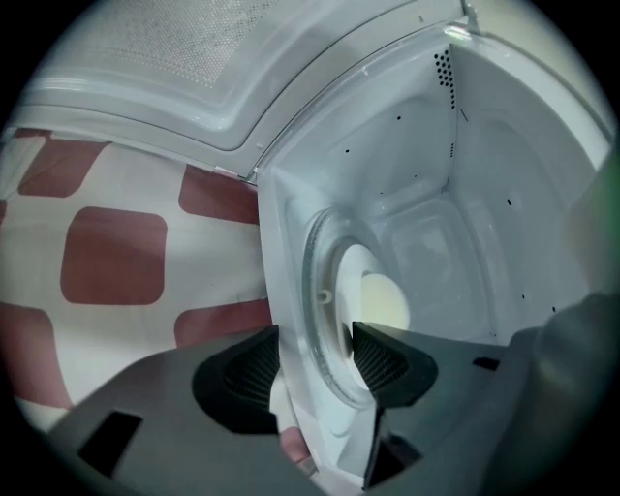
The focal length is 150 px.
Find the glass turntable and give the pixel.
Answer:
(320,321)

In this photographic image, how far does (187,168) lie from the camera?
0.104 m

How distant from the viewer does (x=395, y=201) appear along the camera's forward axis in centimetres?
25.0

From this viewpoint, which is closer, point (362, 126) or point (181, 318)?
point (181, 318)

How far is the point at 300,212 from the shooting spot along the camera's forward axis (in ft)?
0.423

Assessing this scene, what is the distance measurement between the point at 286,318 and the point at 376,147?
0.188 metres

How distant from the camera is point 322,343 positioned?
0.092m

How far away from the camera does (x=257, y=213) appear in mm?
154

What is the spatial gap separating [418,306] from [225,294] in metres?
0.314

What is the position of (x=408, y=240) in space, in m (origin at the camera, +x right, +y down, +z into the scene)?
(0.194, -0.020, 0.263)

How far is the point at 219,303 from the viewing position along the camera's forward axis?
0.099m

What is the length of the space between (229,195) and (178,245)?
0.233ft

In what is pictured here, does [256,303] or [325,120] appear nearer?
[325,120]

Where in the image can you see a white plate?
(357, 276)

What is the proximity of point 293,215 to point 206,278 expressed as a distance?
3.40 inches

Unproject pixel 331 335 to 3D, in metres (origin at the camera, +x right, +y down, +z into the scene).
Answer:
(0.016, 0.070, 0.110)

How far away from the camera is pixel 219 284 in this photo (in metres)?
0.104

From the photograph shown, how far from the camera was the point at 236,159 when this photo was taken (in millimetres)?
110

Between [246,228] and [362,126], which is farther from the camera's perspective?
[246,228]
